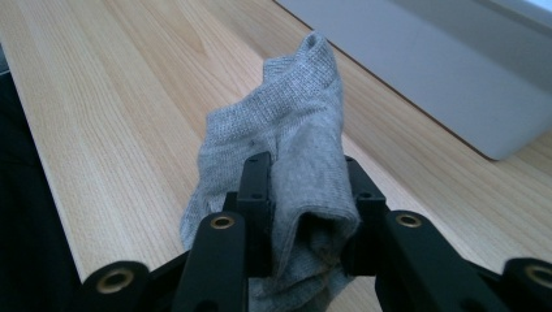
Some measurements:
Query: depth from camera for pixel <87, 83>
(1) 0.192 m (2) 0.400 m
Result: 1
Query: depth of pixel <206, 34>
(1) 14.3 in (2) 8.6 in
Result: 2
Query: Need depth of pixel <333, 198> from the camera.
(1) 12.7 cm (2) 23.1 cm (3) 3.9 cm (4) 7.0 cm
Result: 4
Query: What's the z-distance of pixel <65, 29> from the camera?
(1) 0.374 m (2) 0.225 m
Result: 2
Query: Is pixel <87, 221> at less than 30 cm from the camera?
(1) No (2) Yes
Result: 2
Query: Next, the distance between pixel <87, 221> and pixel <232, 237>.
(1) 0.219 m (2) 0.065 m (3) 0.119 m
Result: 3
